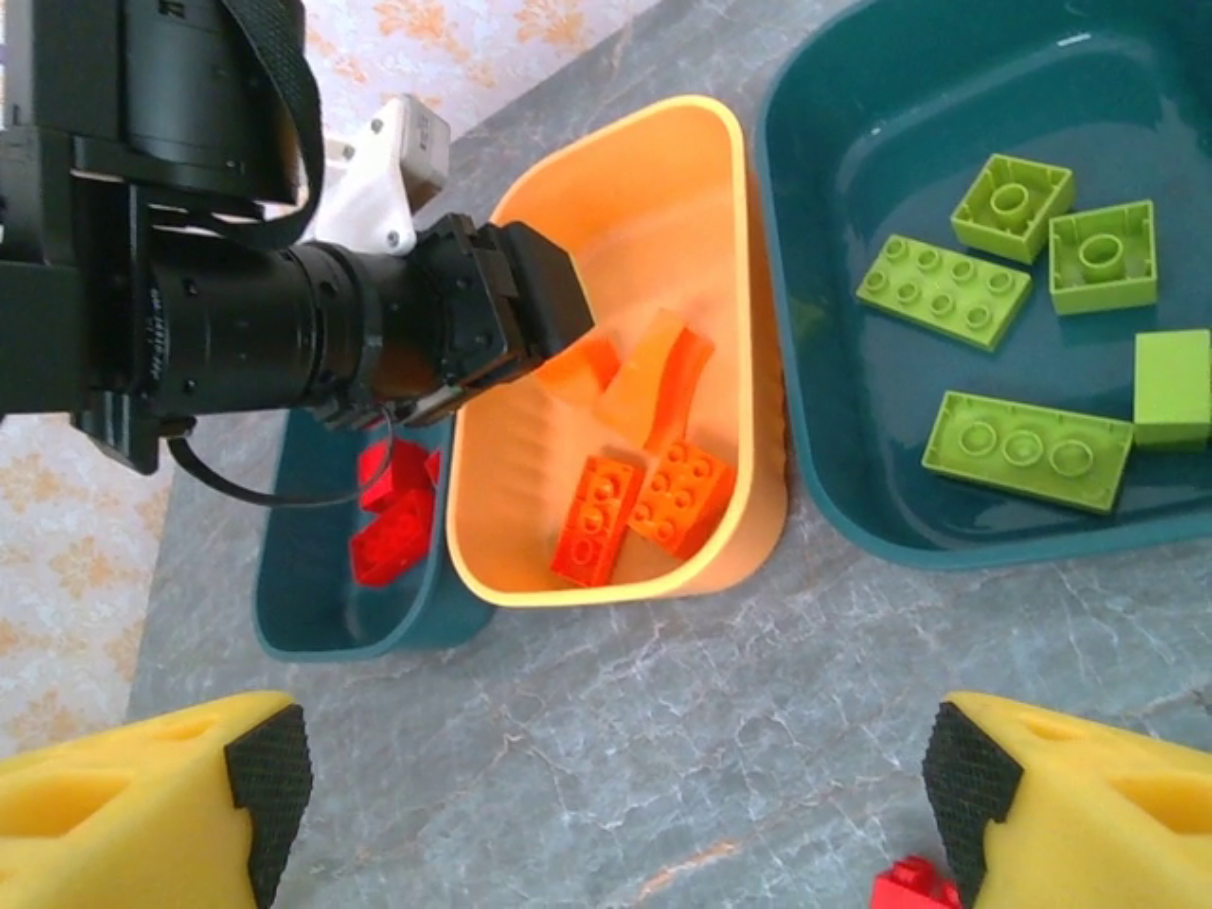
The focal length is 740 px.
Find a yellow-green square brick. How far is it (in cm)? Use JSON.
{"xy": [1171, 396], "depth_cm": 23.1}
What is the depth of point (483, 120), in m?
0.58
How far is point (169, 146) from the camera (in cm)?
18.8
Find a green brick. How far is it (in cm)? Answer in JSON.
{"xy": [966, 298], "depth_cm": 30.2}
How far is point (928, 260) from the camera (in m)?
0.32
